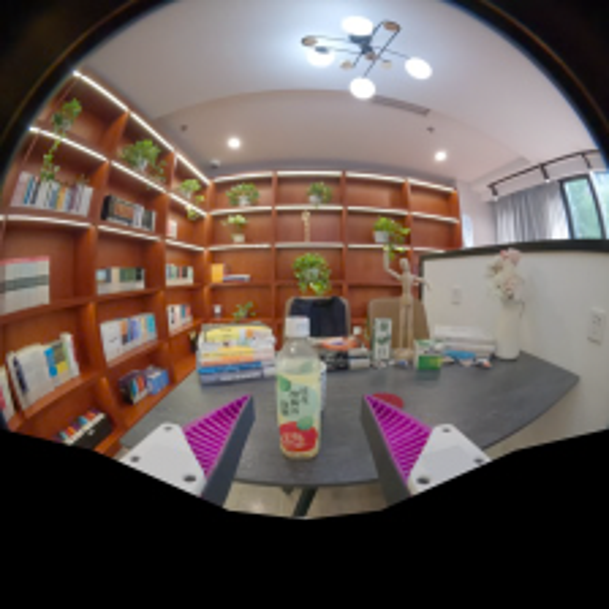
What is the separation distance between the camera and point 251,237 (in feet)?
9.06

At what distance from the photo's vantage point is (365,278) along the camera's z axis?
2.71m

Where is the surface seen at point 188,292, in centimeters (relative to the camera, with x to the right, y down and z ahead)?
(-146.7, -13.7, 272.6)

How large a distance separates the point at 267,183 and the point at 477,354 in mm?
2823

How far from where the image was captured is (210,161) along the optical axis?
2312 mm

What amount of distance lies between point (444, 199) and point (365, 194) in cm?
117.3

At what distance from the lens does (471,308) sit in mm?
1035

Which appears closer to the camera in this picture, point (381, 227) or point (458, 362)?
point (458, 362)

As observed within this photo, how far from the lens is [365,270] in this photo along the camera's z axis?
8.871 ft

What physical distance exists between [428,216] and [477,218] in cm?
87.6

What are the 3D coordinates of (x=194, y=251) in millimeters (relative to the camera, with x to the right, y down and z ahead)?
(-1424, -659, 2749)

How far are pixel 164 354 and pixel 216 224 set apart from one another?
1739 millimetres

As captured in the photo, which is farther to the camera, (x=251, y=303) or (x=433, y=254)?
(x=251, y=303)

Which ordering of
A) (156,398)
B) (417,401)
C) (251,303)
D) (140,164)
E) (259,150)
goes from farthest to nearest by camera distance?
(251,303), (259,150), (156,398), (140,164), (417,401)

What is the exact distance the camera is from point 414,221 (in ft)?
8.79

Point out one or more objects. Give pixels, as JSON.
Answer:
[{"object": "dark table", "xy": [504, 398]}, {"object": "small clear bottle", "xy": [300, 398]}]

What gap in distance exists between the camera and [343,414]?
0.43 metres

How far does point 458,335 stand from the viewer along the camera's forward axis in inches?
27.07
